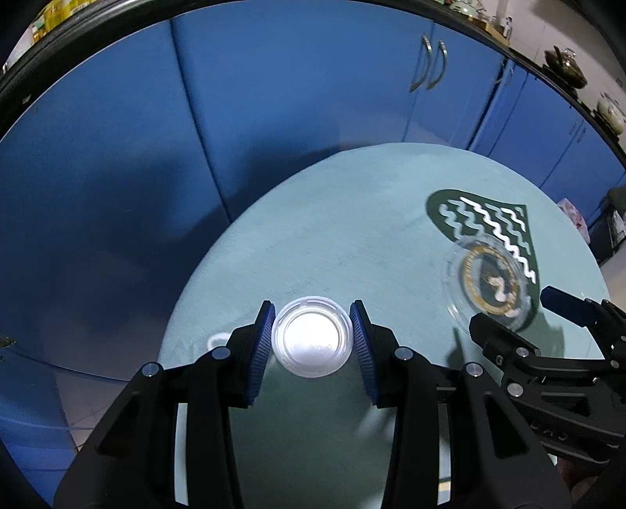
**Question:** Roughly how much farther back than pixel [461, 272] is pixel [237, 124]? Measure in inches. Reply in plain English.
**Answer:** Pixel [237, 124] is farther by 1.2 inches.

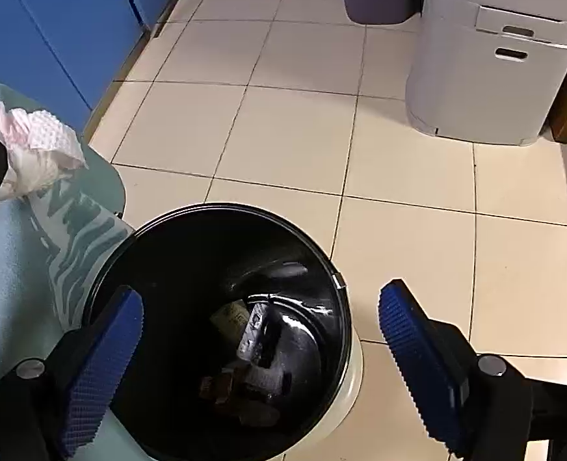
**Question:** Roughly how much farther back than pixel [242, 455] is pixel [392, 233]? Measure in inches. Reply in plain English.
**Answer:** Pixel [392, 233] is farther by 21.1 inches.

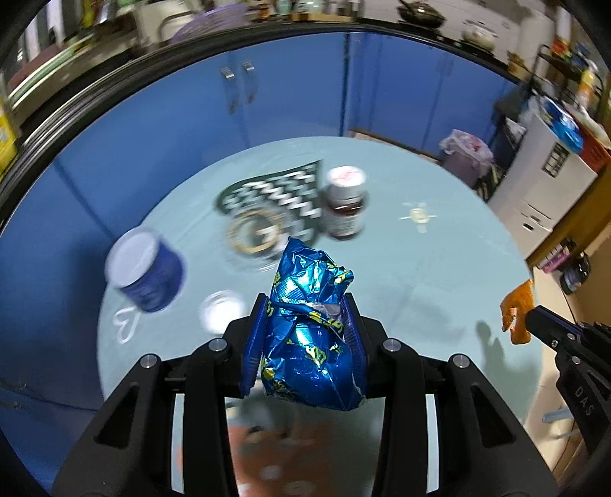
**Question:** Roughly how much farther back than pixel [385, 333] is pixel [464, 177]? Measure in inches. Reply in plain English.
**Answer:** Pixel [464, 177] is farther by 39.9 inches.

